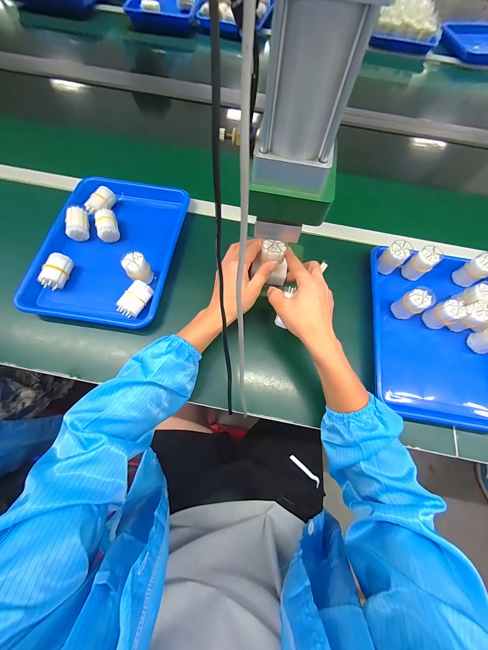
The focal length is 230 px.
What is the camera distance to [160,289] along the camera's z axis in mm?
426

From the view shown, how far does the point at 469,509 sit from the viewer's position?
1.013 metres

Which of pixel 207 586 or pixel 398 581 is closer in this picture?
pixel 398 581

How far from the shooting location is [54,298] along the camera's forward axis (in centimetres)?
44.7

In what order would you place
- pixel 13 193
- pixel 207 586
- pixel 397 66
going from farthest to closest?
pixel 397 66 > pixel 13 193 > pixel 207 586

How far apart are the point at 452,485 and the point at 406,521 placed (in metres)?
1.195

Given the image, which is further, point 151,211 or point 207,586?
point 151,211

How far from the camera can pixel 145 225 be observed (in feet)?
1.652

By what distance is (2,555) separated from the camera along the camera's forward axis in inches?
7.61

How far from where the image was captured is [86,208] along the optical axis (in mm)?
478

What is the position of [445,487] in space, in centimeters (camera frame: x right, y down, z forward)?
(90.3, 72.9, 104.4)

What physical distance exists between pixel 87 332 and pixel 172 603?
0.384m

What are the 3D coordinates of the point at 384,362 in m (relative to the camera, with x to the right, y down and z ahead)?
(0.273, 0.073, 0.452)

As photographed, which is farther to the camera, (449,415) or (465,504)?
(465,504)

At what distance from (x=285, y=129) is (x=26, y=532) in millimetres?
416

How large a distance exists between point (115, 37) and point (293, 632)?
2.081 m

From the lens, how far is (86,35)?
3.666ft

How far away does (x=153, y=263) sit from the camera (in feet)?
1.537

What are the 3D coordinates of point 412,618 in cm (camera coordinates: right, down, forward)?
(14.1, 24.7, 19.6)

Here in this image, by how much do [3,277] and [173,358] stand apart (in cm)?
96.8

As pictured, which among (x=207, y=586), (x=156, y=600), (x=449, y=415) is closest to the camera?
(x=156, y=600)

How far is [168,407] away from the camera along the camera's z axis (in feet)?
1.150

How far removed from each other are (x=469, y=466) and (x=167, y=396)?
4.619ft
